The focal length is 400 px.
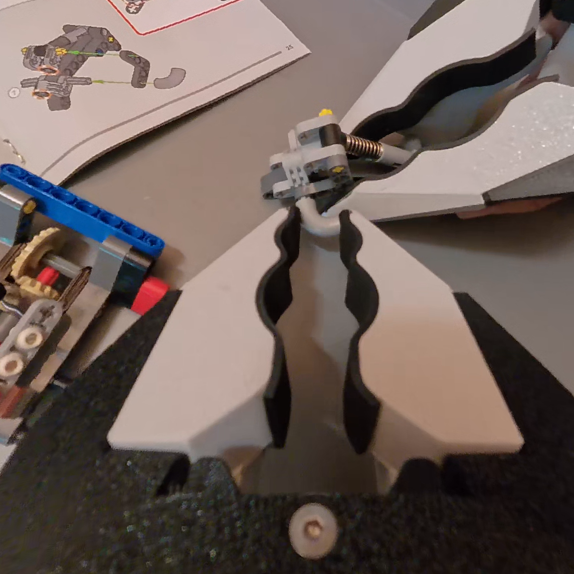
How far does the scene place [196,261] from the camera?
0.16 meters

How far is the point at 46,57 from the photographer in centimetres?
16.3

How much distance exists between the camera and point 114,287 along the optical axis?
140 millimetres

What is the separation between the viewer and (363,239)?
0.11m

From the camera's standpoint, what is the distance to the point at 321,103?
0.605 feet

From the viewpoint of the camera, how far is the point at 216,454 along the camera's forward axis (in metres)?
0.07

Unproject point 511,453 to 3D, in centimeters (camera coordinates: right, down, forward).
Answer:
(3.5, 2.6, 6.3)

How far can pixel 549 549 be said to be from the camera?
4.9cm

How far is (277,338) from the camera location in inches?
3.30

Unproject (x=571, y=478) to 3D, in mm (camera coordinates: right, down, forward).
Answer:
(42, 28, 59)

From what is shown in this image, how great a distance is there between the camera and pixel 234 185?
168mm
